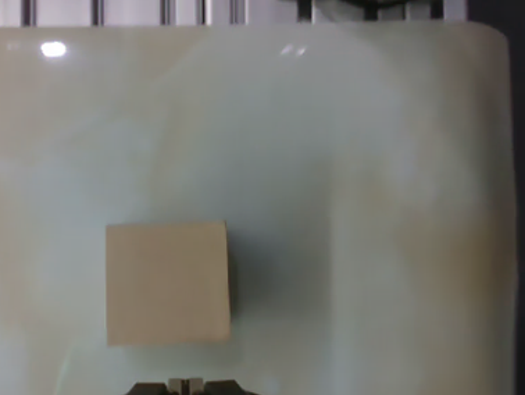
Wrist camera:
From where the picture was taken, the block is about 0.300 m away.
The width across the block works out to 0.060 m.
